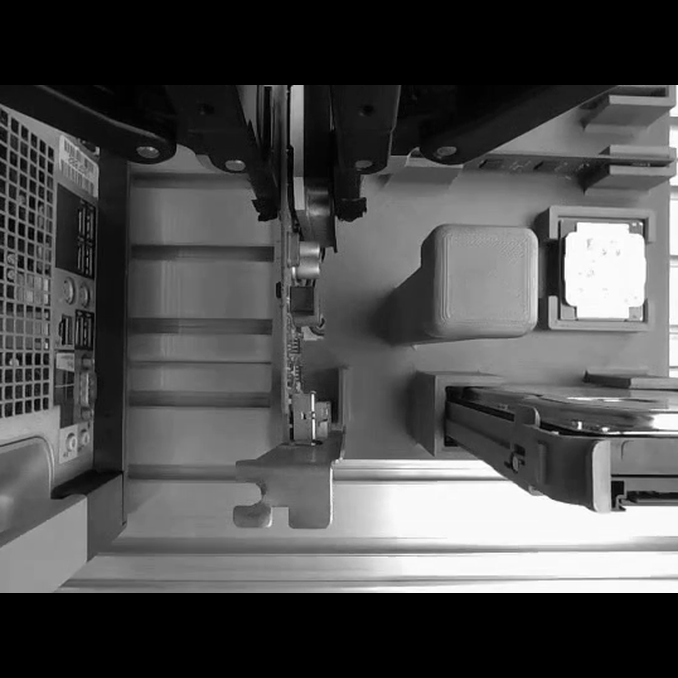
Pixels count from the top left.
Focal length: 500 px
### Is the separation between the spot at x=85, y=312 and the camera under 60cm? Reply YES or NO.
YES.

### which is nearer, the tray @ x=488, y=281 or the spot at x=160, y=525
The tray @ x=488, y=281.

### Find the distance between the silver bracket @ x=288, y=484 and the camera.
13.2cm.

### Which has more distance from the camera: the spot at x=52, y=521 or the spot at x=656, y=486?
The spot at x=52, y=521.

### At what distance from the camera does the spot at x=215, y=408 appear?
26.7cm.

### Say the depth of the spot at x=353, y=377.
26.6cm.

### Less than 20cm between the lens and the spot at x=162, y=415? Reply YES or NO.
NO.

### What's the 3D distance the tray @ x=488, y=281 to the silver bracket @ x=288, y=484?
7.5cm.

